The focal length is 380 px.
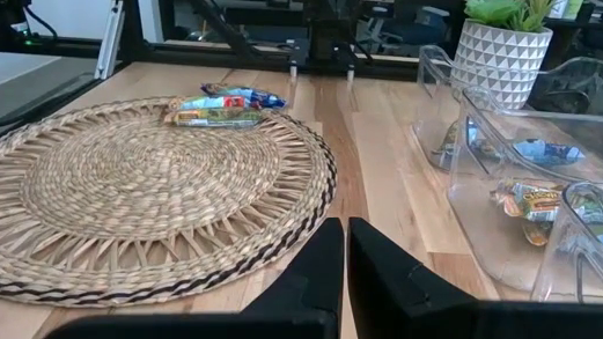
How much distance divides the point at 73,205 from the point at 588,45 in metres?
3.151

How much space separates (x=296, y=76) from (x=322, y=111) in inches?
6.63

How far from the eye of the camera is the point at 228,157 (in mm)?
415

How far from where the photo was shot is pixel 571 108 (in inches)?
22.82

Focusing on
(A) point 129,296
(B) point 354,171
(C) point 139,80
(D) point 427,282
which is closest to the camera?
(D) point 427,282

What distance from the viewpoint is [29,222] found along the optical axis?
0.998ft

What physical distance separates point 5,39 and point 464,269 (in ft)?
2.903

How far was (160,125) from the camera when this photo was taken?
0.474 m

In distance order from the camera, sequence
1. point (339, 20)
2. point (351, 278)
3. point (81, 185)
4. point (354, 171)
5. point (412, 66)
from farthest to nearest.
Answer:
point (412, 66)
point (339, 20)
point (354, 171)
point (81, 185)
point (351, 278)

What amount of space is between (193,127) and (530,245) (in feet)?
1.259

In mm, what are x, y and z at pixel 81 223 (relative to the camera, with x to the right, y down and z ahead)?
(-180, 45, 307)

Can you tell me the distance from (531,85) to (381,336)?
0.666 metres

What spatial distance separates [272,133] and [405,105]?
252 millimetres

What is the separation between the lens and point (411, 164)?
1.451 ft

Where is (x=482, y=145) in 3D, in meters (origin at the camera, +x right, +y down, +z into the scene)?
(0.158, -0.021, 0.329)

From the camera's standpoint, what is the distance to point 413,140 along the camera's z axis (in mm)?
499

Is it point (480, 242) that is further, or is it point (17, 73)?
point (17, 73)

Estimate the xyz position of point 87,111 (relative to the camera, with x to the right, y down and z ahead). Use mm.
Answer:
(-277, -75, 486)

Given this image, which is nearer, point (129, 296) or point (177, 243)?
point (129, 296)

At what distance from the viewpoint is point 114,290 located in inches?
9.97

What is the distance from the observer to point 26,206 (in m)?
0.321

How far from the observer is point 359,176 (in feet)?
1.358

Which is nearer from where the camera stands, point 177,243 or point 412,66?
point 177,243
